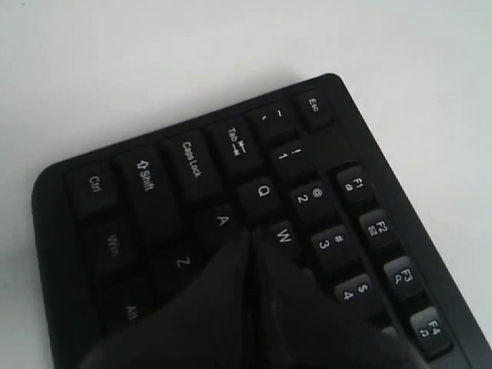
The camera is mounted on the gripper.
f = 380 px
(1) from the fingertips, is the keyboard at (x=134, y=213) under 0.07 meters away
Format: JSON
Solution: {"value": true}
